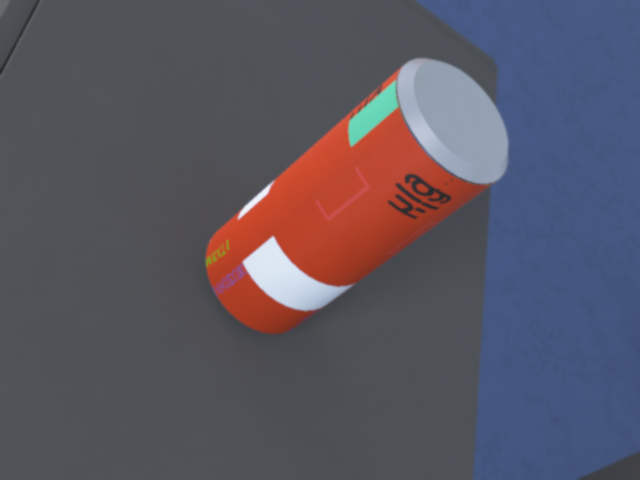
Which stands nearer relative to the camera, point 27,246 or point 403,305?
point 27,246

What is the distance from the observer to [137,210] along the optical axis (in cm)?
46.5

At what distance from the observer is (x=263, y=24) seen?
1.903ft

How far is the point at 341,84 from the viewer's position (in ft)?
1.957

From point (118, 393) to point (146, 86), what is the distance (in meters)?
0.154

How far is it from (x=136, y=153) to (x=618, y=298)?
3209 mm

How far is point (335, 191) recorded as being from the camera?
1.340 ft

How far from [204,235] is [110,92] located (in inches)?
2.97

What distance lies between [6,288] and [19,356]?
1.06 inches

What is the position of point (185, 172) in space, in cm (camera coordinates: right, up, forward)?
(-5.9, 3.0, 49.3)

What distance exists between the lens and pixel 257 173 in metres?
0.521

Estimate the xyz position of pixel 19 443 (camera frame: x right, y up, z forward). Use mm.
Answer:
(-102, -69, 381)

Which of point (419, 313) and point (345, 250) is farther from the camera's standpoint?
point (419, 313)

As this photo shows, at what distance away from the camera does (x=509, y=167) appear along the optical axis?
3.498 m

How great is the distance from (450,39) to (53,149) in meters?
0.315

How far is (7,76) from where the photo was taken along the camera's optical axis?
1.499 ft

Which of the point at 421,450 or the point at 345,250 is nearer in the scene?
the point at 345,250

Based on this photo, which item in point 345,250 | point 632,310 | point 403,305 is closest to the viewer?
point 345,250

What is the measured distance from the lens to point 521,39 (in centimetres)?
396.2

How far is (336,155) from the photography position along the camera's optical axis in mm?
408

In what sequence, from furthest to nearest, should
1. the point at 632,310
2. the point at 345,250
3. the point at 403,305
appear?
the point at 632,310 > the point at 403,305 > the point at 345,250

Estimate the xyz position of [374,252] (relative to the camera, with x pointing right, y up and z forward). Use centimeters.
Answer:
(2.1, -0.5, 42.2)

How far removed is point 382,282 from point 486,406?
2399 mm
